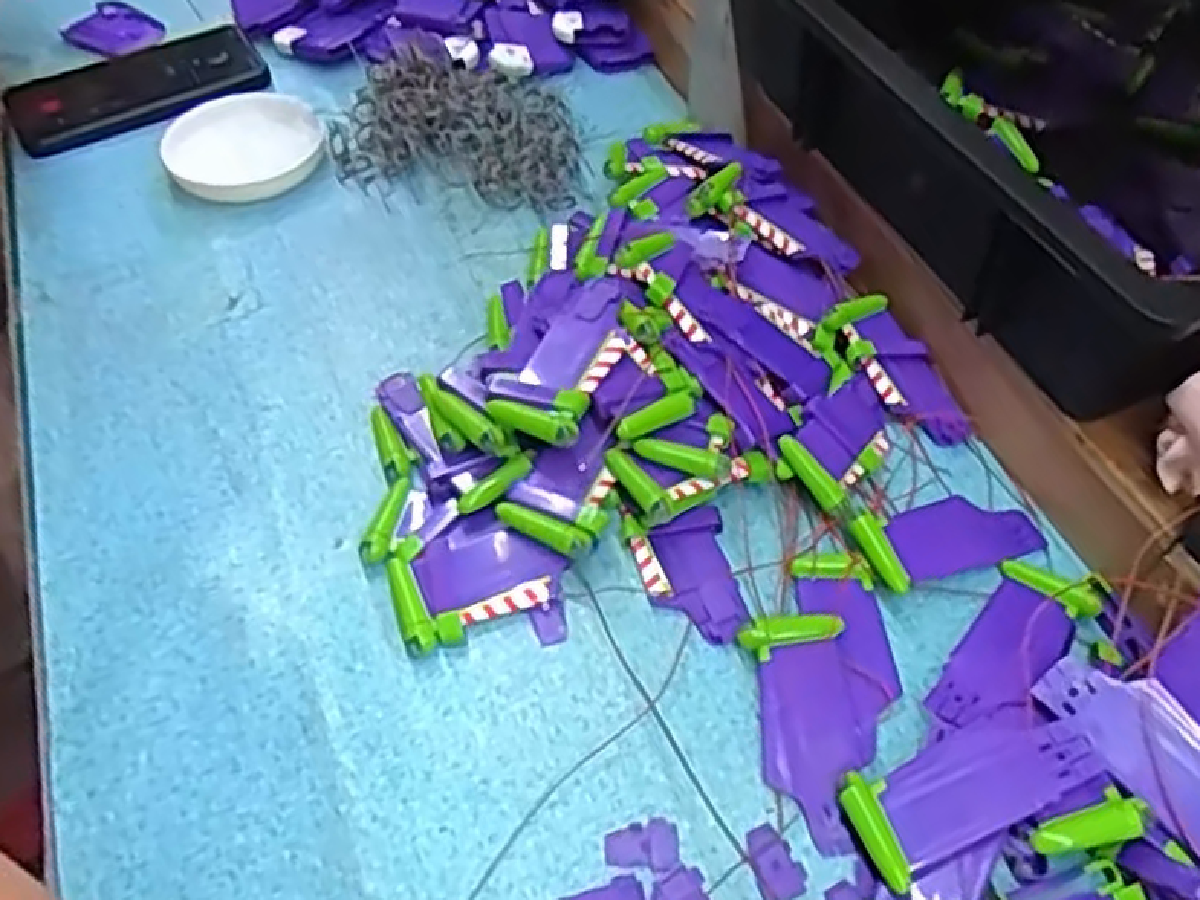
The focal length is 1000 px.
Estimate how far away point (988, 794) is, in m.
0.364
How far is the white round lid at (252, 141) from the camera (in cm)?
62.6
